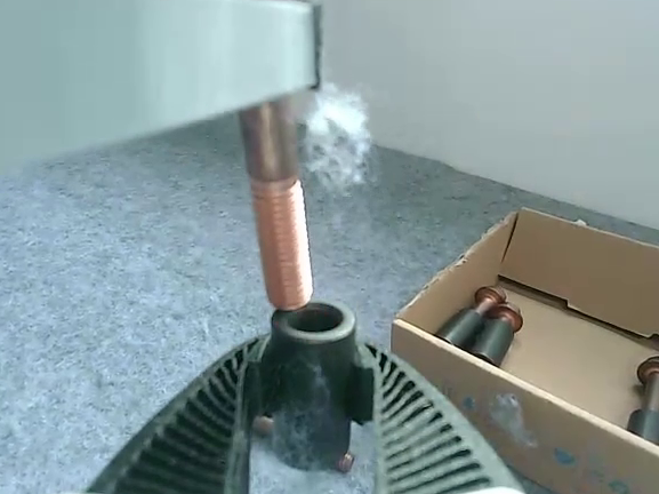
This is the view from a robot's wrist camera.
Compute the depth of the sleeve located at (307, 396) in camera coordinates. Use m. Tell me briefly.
The estimated depth of the sleeve located at (307, 396) from the camera is 0.109 metres.

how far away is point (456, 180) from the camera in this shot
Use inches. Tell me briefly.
In camera coordinates, point (456, 180) has a depth of 20.0 inches.

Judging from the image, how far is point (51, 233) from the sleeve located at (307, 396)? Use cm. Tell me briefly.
The estimated distance from the sleeve located at (307, 396) to point (51, 233) is 39.7 centimetres.

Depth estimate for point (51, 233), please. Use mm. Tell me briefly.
Relative to the camera, point (51, 233) sits at a depth of 434 millimetres.

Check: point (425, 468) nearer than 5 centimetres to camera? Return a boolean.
False

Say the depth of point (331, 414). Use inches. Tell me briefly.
From where the picture was taken, point (331, 414) is about 4.4 inches away.

